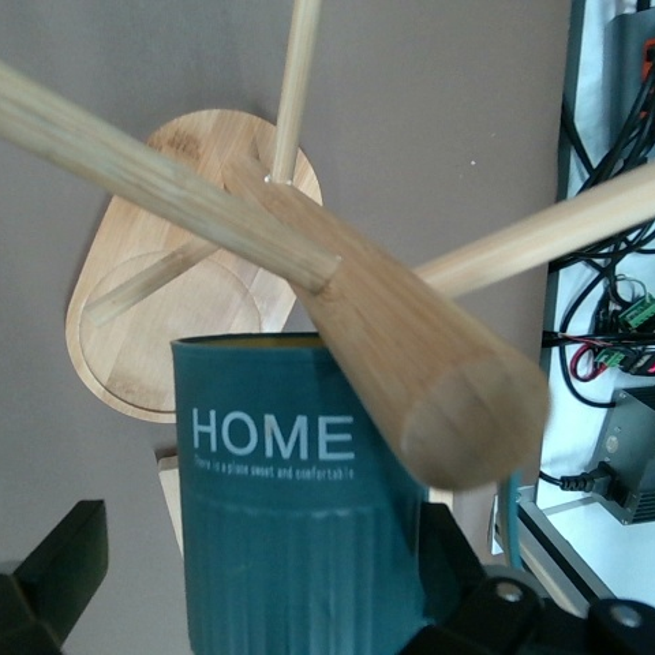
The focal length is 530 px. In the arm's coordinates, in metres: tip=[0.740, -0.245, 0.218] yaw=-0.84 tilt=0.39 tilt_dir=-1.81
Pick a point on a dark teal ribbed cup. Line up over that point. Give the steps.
Dark teal ribbed cup: at (302, 505)
Spot straight below the gripper: (263, 533)
Error right in the image ≈ 0.006 m
Error up in the image ≈ 0.035 m
Image right, in the arm's axes = (cos(yaw), sin(yaw)) = (cos(-0.84), sin(-0.84)) = (0.667, -0.745)
Image up, in the arm's axes = (-sin(yaw), cos(yaw)) = (0.745, 0.667)
Move = error right × image right + error up × image up = 0.006 × (0.667, -0.745) + 0.035 × (0.745, 0.667) = (0.030, 0.019) m
Target = tip + move = (0.740, -0.245) + (0.030, 0.019) = (0.770, -0.226) m
Distance to move = √(0.030² + 0.019²) = 0.036 m
Already lined up (within 0.02 m)? 0.036 ≥ 0.02, so no
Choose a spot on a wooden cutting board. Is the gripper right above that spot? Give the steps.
Wooden cutting board: at (120, 355)
Spot straight below the gripper: (263, 533)
Error right in the image ≈ -0.061 m
Error up in the image ≈ -0.030 m (measured in the arm's xy plane; from this camera angle, the point appears above the landing spot)
Image right, in the arm's axes = (cos(yaw), sin(yaw)) = (cos(-0.84), sin(-0.84)) = (0.667, -0.745)
Image up, in the arm's axes = (-sin(yaw), cos(yaw)) = (0.745, 0.667)
Move = error right × image right + error up × image up = -0.061 × (0.667, -0.745) + (-0.030) × (0.745, 0.667) = (-0.063, 0.025) m
Target = tip + move = (0.740, -0.245) + (-0.063, 0.025) = (0.677, -0.220) m
Distance to move = √((-0.063)² + 0.025²) = 0.068 m
Lined up (within 0.02 m)? 0.068 ≥ 0.02, so no
